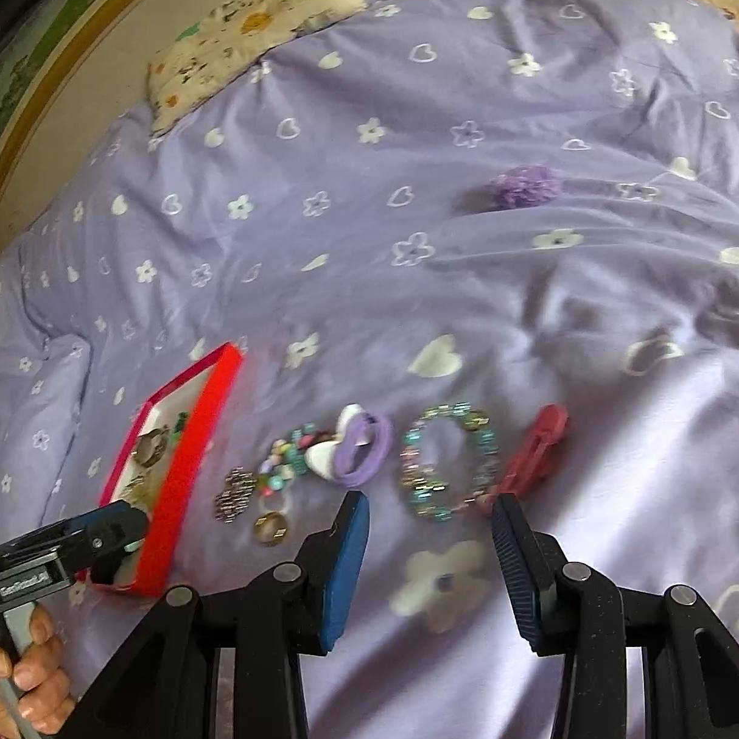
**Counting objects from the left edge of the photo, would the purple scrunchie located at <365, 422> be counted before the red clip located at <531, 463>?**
yes

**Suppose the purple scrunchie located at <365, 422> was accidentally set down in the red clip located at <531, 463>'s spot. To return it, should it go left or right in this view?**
left

